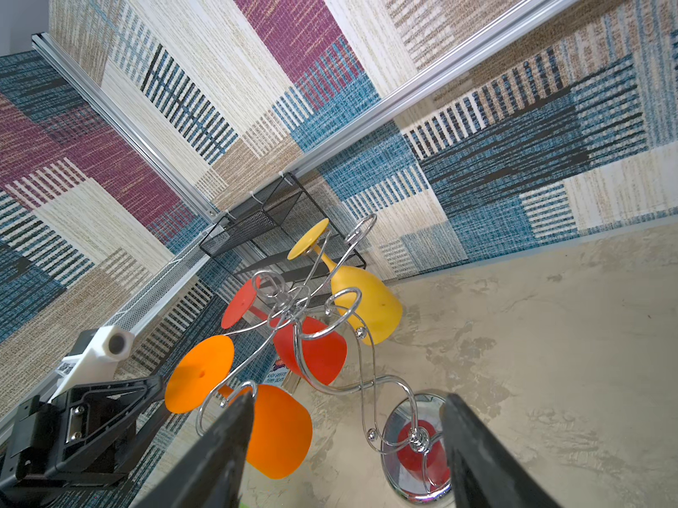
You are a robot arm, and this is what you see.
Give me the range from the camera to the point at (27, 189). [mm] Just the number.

637

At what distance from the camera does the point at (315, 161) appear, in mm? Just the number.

586

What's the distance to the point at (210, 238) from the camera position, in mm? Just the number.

812

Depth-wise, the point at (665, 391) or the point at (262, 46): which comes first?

point at (665, 391)

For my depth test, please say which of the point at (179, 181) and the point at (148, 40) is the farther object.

point at (179, 181)

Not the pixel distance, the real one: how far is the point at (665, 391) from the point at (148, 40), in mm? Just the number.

980

